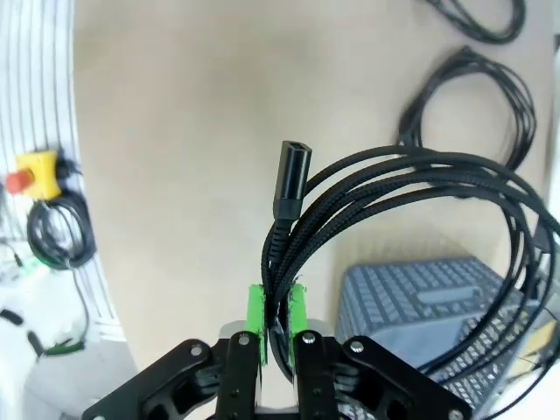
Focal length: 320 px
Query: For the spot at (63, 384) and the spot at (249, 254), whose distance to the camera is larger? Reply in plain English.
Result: The spot at (63, 384) is the farther one.
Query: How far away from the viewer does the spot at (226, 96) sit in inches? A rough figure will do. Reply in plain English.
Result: 11 inches from the camera.
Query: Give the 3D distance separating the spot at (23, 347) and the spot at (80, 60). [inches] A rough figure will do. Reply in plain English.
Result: approx 18 inches
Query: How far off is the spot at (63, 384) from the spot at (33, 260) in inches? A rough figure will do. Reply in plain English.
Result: About 54 inches, straight-line.
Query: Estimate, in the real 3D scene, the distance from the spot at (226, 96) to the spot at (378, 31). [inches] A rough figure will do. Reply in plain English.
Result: About 7 inches, straight-line.
